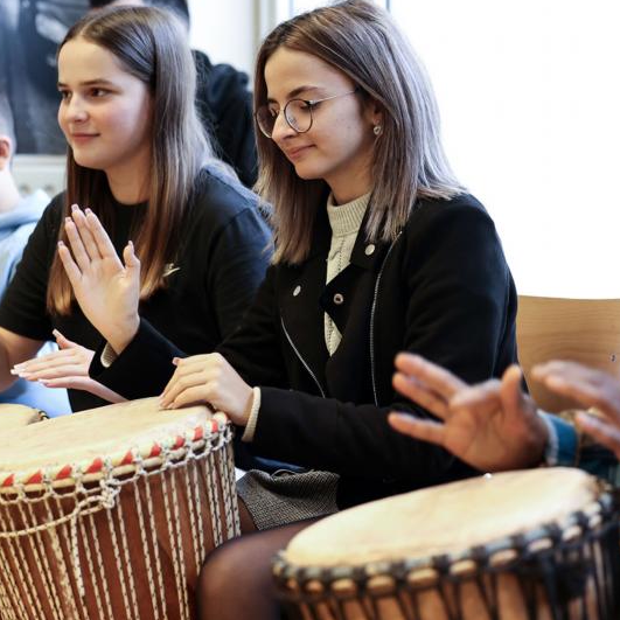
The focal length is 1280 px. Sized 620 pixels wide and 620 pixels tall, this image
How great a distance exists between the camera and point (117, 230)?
288cm

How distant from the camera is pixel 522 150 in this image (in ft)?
11.4

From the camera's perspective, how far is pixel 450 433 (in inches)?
64.2

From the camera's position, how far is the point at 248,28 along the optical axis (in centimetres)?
500

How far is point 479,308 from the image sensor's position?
2036 millimetres

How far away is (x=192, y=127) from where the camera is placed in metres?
2.85

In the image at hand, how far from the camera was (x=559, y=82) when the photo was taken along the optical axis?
10.8 ft

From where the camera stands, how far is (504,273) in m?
2.12

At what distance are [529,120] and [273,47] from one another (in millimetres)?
1252

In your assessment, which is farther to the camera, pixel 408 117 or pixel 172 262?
pixel 172 262

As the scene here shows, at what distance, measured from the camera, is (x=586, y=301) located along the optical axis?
98.6 inches

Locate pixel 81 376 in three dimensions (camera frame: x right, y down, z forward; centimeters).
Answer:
(-44, 13, 249)

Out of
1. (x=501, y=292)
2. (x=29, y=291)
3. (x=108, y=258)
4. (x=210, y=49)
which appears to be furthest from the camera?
(x=210, y=49)

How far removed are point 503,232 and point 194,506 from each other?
5.80ft

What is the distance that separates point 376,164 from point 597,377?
0.89 meters

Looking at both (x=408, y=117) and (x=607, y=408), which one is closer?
(x=607, y=408)

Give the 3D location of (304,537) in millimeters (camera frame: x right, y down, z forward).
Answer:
(-7, 270, 1527)

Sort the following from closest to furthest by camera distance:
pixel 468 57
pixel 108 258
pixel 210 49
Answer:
pixel 108 258 < pixel 468 57 < pixel 210 49

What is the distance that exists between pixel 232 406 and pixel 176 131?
0.92 m

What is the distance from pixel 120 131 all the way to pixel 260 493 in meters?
0.89

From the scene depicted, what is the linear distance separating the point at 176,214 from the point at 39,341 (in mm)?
550

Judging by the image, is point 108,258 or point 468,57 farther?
point 468,57

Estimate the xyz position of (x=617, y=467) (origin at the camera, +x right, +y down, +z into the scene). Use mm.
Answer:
(415, 213, 1738)
